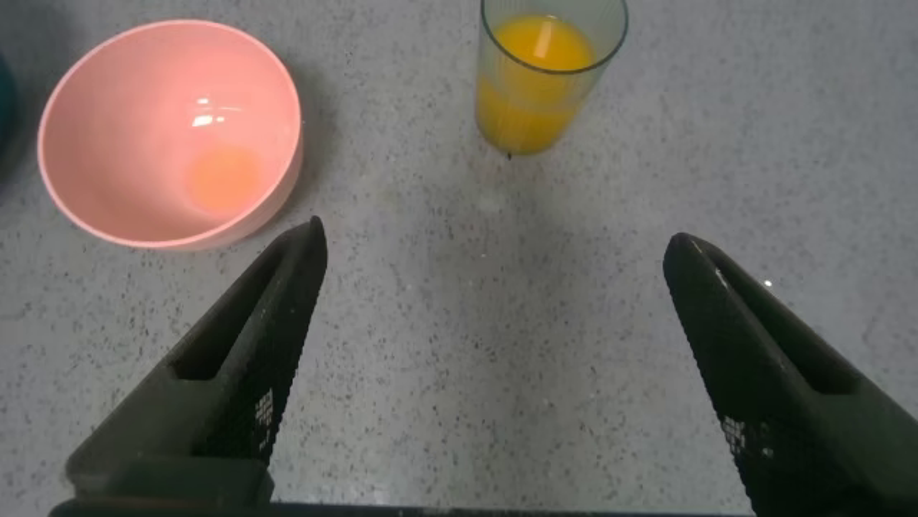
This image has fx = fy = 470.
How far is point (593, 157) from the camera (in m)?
0.35
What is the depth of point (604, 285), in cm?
33.0
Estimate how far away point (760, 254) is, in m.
0.34
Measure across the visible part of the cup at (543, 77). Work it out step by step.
Actual span ≈ 7.4 cm
Endpoints: (476, 77), (600, 77)
Span in pixels = 600 - 476 = 124 px
